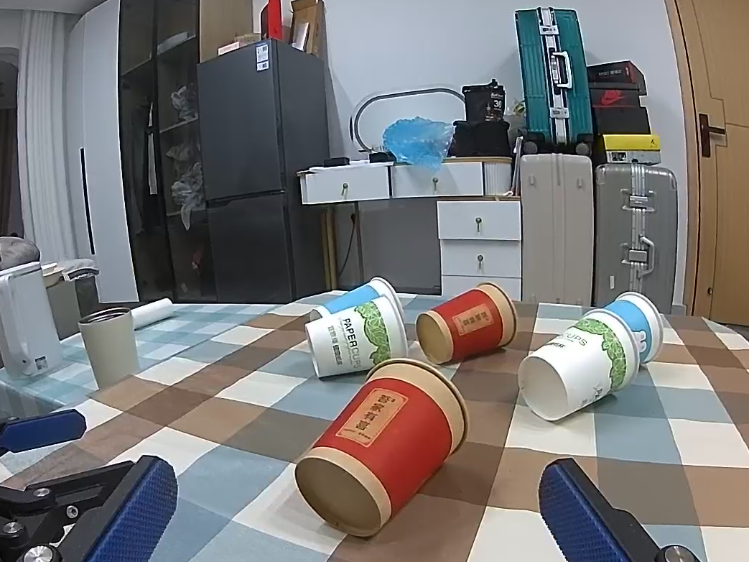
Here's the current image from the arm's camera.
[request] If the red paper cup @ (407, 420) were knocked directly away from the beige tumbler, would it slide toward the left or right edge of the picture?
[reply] Right
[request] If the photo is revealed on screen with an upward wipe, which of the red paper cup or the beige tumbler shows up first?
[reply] The red paper cup
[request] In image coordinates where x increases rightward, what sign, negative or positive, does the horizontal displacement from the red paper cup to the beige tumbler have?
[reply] Negative
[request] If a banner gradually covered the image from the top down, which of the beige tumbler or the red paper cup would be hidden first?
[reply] The beige tumbler
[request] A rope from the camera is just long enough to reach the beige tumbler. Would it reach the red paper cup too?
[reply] Yes
